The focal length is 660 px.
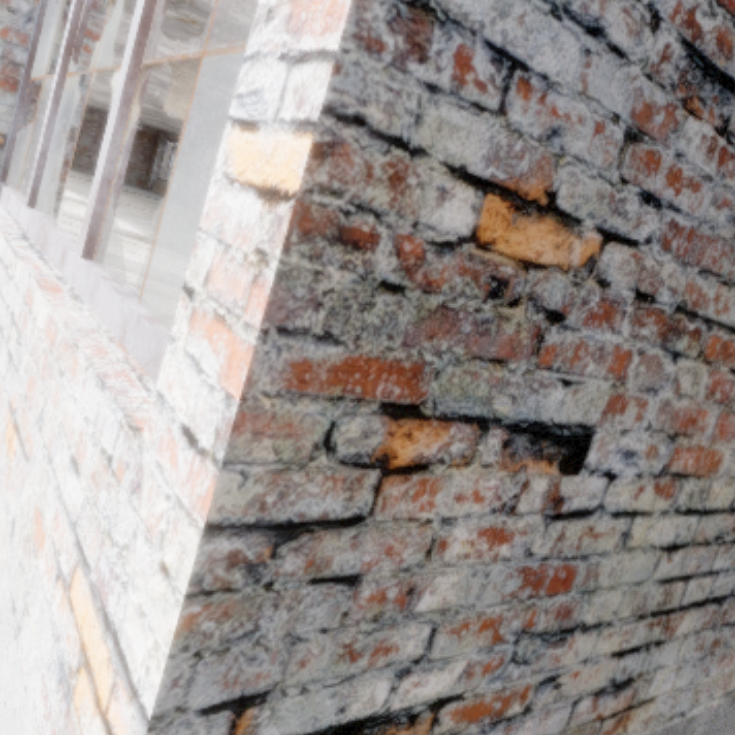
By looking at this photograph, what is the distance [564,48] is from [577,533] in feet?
3.20

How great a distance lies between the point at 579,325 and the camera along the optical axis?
122 cm

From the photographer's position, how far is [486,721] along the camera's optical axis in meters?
1.47

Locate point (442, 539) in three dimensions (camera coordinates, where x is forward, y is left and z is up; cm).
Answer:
(120, -14, -30)

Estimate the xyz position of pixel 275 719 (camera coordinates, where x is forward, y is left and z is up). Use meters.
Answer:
(1.11, 0.14, -0.56)

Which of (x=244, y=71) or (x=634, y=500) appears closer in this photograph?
(x=244, y=71)

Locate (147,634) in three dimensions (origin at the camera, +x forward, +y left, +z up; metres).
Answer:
(1.02, 0.32, -0.39)

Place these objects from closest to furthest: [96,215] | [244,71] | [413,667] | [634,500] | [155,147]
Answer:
[244,71], [413,667], [634,500], [96,215], [155,147]

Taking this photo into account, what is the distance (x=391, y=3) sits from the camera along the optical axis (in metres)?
0.81

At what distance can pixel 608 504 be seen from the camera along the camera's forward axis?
4.83 feet

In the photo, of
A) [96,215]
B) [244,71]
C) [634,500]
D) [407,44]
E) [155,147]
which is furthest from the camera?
[155,147]

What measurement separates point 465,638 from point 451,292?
72 cm

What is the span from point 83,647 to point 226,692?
1.18 feet

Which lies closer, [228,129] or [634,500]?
[228,129]

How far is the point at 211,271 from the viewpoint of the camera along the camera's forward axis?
1.01 m

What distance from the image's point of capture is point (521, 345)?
1.15m

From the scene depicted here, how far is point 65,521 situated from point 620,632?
134 centimetres

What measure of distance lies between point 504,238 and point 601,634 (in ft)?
3.59

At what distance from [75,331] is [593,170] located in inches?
50.9

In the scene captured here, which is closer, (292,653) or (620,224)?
(292,653)

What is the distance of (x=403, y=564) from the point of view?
116cm

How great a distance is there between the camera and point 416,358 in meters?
1.03

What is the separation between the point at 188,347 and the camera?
3.42 ft
